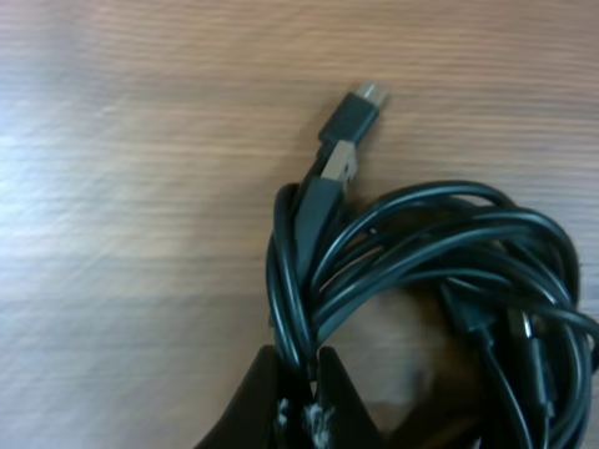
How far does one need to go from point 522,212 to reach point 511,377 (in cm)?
4.3

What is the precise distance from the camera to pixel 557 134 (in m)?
0.127

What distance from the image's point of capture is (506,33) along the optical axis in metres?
0.126

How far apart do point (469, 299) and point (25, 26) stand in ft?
0.459

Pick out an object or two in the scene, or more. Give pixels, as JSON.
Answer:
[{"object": "cables", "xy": [462, 231]}]

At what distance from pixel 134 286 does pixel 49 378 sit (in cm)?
3.3

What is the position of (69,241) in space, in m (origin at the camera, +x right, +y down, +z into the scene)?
(-0.062, 0.005, 0.108)

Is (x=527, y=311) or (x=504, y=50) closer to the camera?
(x=527, y=311)

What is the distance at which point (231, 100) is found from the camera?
11.5cm

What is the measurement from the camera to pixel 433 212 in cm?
11.1

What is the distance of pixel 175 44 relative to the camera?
11.3 cm

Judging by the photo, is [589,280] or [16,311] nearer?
[16,311]

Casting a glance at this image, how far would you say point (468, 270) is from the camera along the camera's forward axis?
0.342ft

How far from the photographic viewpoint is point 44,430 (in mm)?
107

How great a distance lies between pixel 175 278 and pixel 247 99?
54 mm

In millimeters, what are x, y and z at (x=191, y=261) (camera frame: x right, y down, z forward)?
(-30, 10, 112)

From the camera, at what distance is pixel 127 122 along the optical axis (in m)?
0.111
